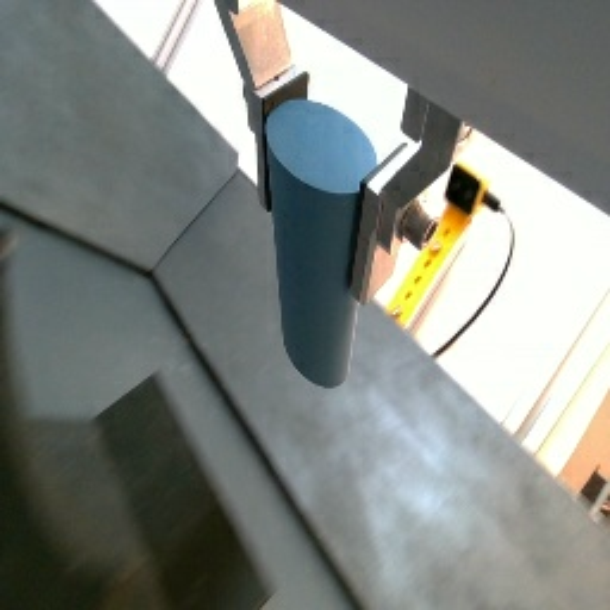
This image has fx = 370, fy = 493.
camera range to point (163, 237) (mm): 459
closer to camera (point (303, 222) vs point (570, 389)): point (303, 222)
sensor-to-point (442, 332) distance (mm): 503
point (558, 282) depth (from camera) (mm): 438
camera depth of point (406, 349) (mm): 406
